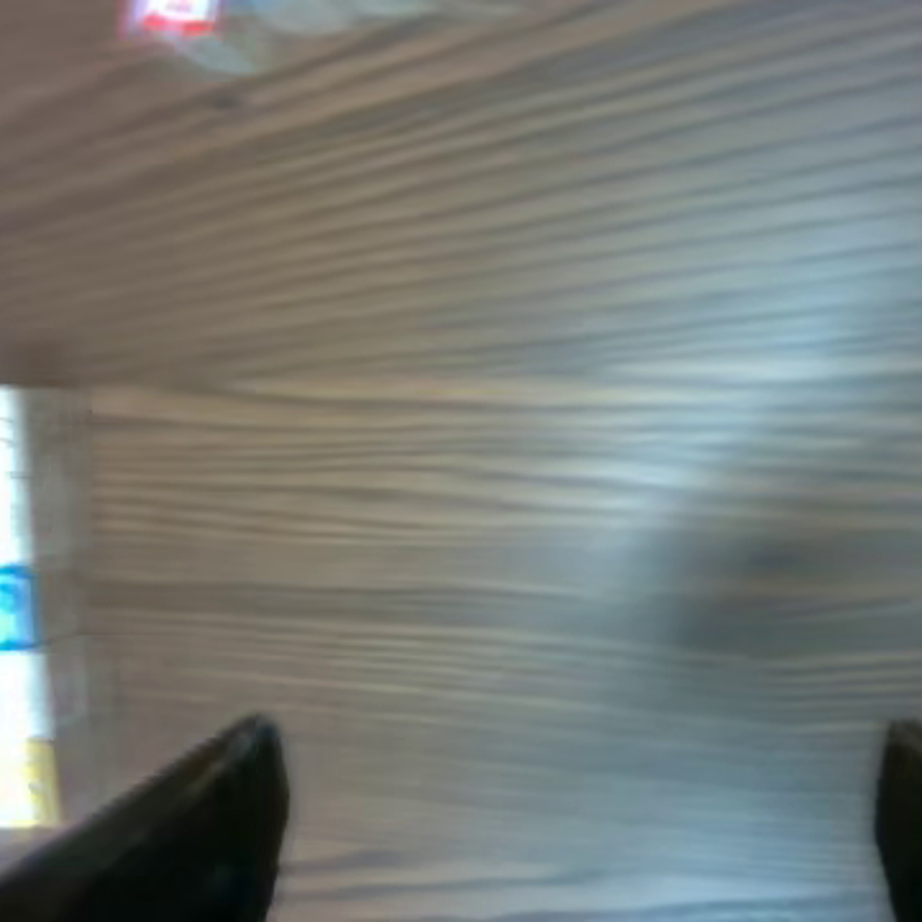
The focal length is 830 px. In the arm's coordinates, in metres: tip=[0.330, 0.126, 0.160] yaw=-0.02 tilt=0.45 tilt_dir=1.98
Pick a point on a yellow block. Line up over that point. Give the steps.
Yellow block: at (6, 767)
Spot straight below the gripper: (684, 556)
Error right in the image ≈ -0.230 m
Error up in the image ≈ -0.078 m
Image right, in the arm's axes = (cos(yaw), sin(yaw)) = (cos(-0.02), sin(-0.02)) = (1.000, -0.020)
Image up, in the arm's axes = (-sin(yaw), cos(yaw)) = (0.020, 1.000)
Move = error right × image right + error up × image up = -0.230 × (1.000, -0.020) + (-0.078) × (0.020, 1.000) = (-0.232, -0.073) m
New position = tip + move = (0.330, 0.126) + (-0.232, -0.073) = (0.098, 0.053) m
Distance to move = √((-0.232)² + (-0.073)²) = 0.243 m
Lined up already (within 0.02 m)? 0.243 ≥ 0.02, so no
